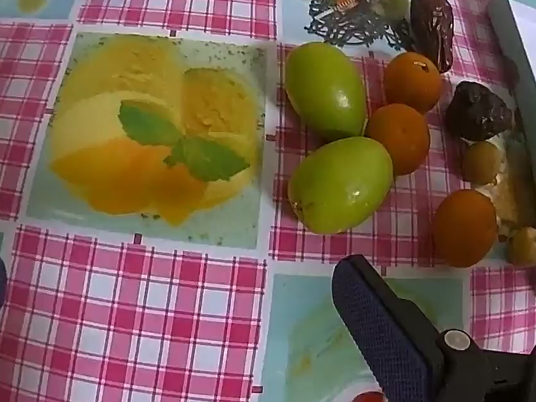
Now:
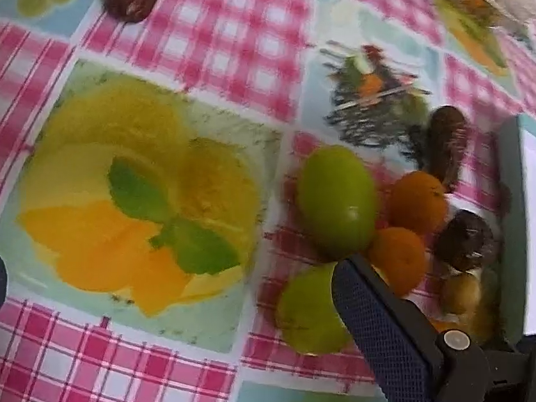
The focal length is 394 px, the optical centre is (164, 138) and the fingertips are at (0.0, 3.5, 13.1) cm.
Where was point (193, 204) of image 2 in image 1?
[196, 123]
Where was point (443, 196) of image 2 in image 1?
[439, 74]
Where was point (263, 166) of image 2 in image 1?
[254, 80]
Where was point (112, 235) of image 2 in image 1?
[131, 163]
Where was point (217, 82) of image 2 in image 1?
[199, 21]
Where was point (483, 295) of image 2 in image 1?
[513, 168]
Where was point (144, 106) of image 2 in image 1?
[139, 55]
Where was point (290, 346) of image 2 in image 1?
[314, 233]
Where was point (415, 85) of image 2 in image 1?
out of view
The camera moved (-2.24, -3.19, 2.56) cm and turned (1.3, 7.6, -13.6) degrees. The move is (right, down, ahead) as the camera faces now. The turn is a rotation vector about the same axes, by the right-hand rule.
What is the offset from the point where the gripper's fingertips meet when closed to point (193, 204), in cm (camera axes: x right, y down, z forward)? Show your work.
In image 1: (196, 123)
Lens distortion: small
Corrected for the turn = (196, 123) rotated by (-1.3, -7.6, 13.6) degrees = (146, 134)
Shift in y = 134 − 204 = -70 px
Pixels from centre = 134 − 138 = -4 px
Depth = (focal length × move down − pixels from centre × move ahead) ÷ shift = (394 × (-3.19) − (-4) × 2.56) ÷ (-70) = (-1256.86 − (-10.24)) ÷ (-70) = -1246.62 ÷ (-70) = 17.8 cm
Right of the camera = (x − centre x) × depth ÷ focal length = (193 − 164) × 17.8 ÷ 394 = 1.3 cm
Down from the camera = (y − centre y) × depth ÷ focal length = (204 − 138) × 17.8 ÷ 394 = 3.0 cm
Offset = (right, down, depth) − fingertips = (1.3, 3.0, 17.8) − (0.0, 3.5, 13.1) = (1.3, -0.5, 4.7) cm
Would the fingertips close on that exact spot? no
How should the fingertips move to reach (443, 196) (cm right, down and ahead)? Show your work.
In image 1: (439, 74)
Lens distortion: too large to triangulate
Depth ≈ 17.2 cm
Right of the camera ≈ 15.0 cm
Down from the camera ≈ 3.1 cm
Offset = (right, down, depth) − fingertips = (15.0, 3.1, 17.2) − (0.0, 3.5, 13.1) = (15.0, -0.4, 4.1) cm
Would the fingertips close on that exact spot? no
